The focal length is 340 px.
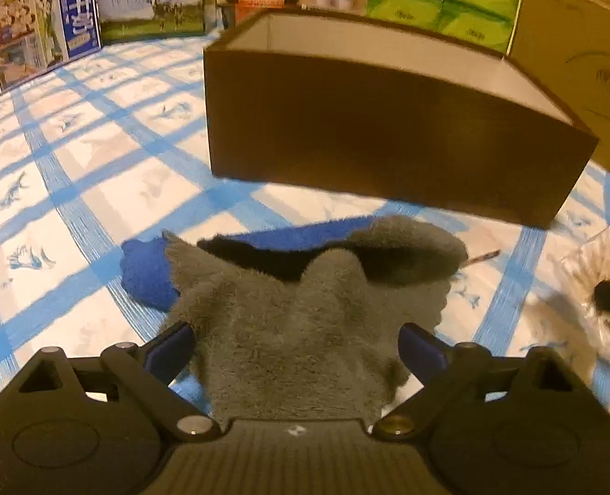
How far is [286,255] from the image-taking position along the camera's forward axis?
197mm

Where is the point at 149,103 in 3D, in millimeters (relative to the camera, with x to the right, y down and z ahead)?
(-208, -193, 397)

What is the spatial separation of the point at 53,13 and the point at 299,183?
0.71m

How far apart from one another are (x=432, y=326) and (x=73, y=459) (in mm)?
209

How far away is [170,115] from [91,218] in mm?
184

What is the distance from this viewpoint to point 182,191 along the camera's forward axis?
0.918ft

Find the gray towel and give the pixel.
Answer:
[307,313]

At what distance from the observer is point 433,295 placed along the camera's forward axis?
0.23 meters

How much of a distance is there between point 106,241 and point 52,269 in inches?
1.98

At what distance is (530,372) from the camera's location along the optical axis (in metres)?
0.07

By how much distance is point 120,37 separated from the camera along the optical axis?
623 millimetres

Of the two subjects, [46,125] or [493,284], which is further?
[46,125]

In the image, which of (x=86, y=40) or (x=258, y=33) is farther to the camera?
(x=86, y=40)

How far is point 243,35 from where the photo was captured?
0.960 feet

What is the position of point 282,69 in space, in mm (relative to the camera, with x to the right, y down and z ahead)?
(-15, -124, 217)

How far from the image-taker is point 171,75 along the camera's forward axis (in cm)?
46.8

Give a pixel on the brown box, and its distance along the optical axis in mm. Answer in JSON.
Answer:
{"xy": [380, 133], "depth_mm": 246}

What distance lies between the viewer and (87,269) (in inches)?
8.46

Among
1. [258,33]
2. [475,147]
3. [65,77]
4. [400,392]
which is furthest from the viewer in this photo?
[65,77]
